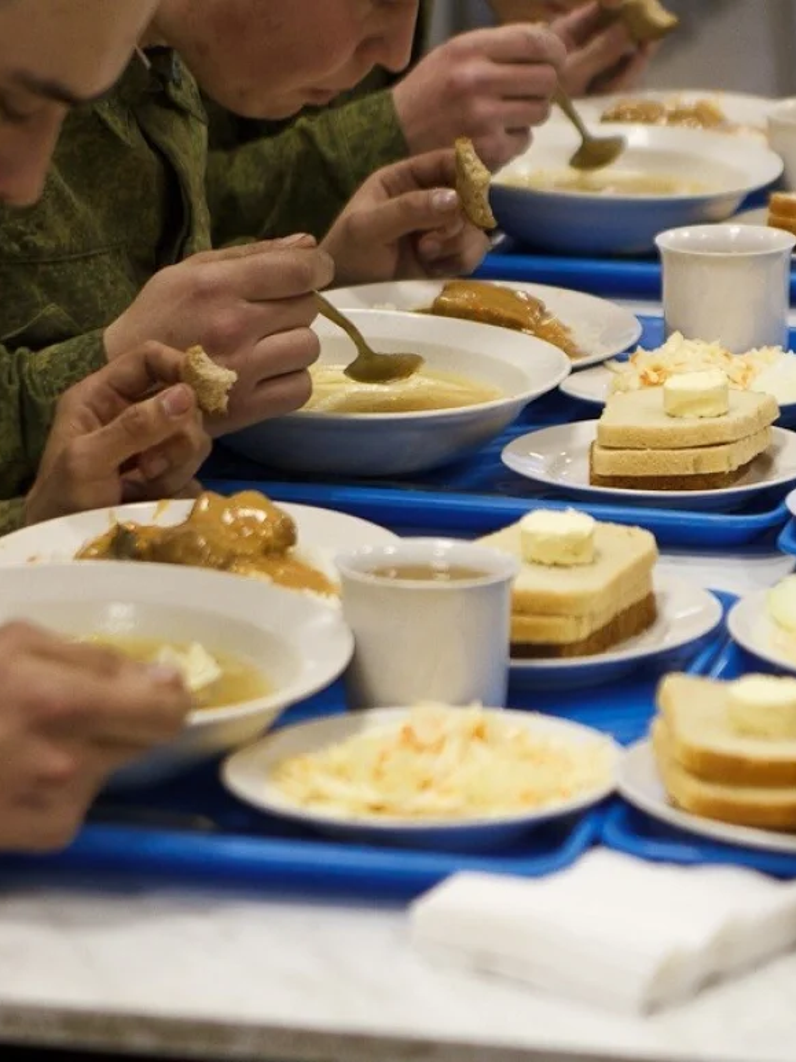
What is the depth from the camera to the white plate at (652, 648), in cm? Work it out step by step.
Edges: (512, 688), (698, 583)
True size across the view ≈ 17.8 cm
Size in pixels = √((698 − 512)² + (688 − 583)²) = 214 px
Focal length ≈ 2210 px
Distance = focal length × true size / size in pixels = 2210 × 17.8 / 214 = 183.8 cm
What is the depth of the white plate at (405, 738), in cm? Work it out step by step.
Edges: (222, 778), (614, 778)
True size across the view ≈ 27.1 cm
Size in pixels = 614 − 222 = 392 px
Distance = focal length × true size / size in pixels = 2210 × 27.1 / 392 = 152.8 cm
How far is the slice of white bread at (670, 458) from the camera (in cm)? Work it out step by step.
Edges: (590, 464), (766, 449)
True size across the view ≈ 17.7 cm
Size in pixels = √((766 − 590)² + (464 − 449)²) = 177 px
Distance = focal length × true size / size in pixels = 2210 × 17.7 / 177 = 221.0 cm
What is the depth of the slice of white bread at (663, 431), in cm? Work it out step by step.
Edges: (598, 419), (777, 418)
True size across the view ≈ 17.9 cm
Size in pixels = √((777 − 598)² + (419 − 418)²) = 179 px
Distance = focal length × true size / size in pixels = 2210 × 17.9 / 179 = 221.0 cm
